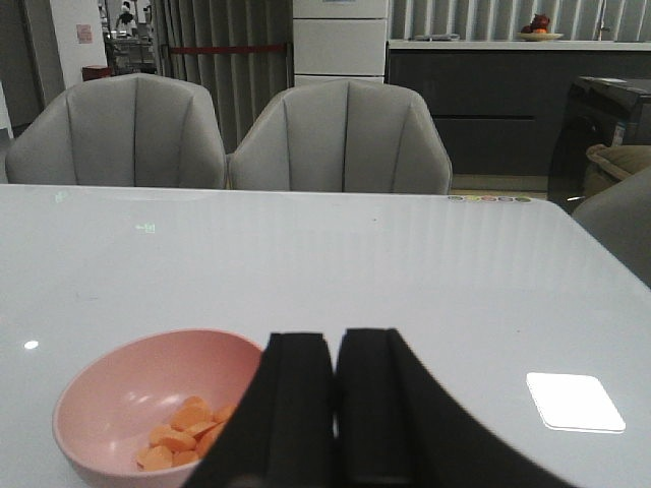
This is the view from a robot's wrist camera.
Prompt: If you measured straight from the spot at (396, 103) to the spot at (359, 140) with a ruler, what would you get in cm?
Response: 12cm.

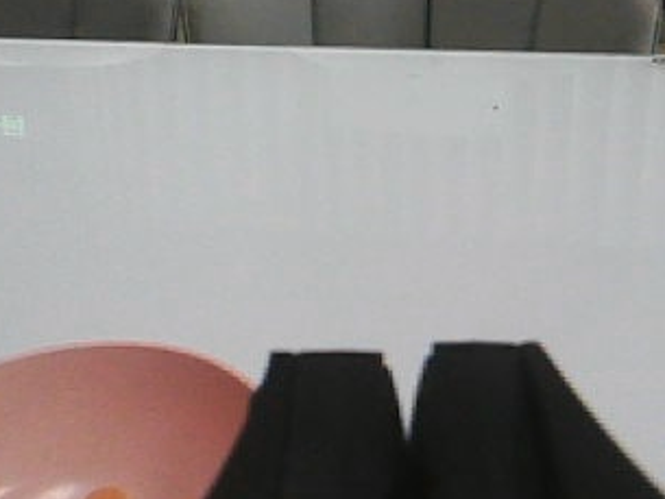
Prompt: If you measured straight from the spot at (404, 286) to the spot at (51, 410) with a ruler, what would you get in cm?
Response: 21cm.

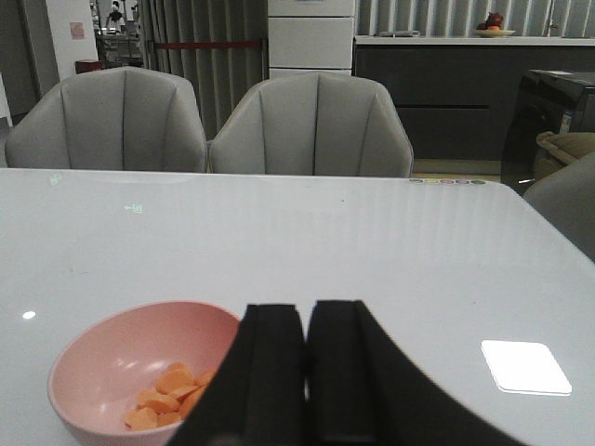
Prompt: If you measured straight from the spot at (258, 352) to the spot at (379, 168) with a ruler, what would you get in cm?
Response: 101cm.

